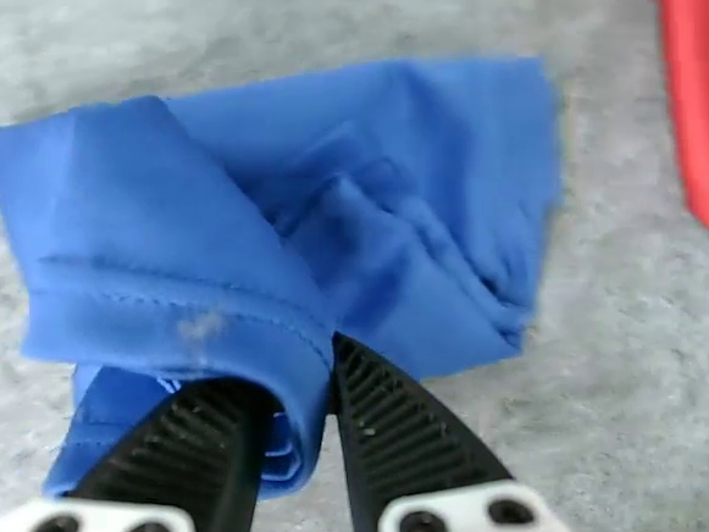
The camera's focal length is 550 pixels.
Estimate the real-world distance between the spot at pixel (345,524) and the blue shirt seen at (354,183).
15.7 centimeters
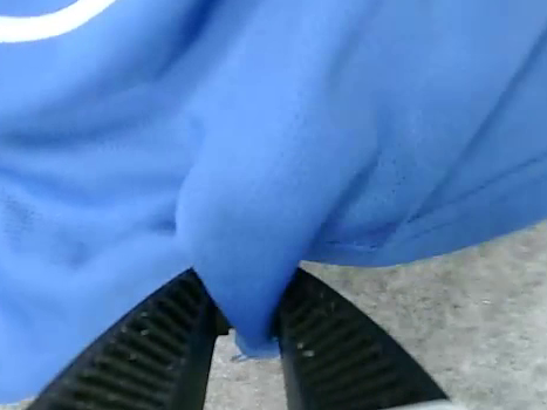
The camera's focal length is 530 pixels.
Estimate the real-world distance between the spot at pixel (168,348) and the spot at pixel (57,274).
6.5 centimeters
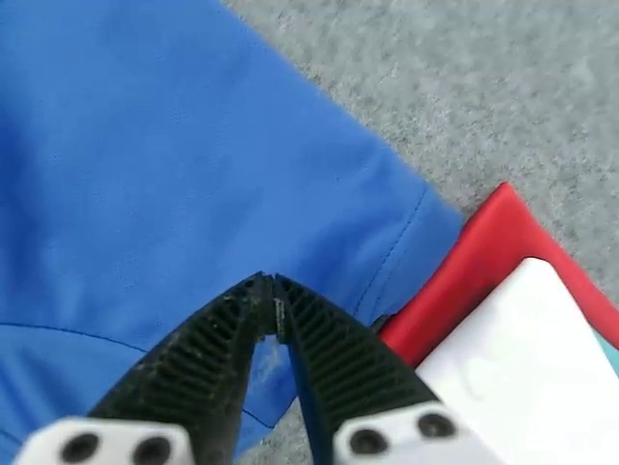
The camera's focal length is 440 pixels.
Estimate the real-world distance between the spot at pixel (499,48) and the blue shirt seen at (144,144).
17.8 centimeters
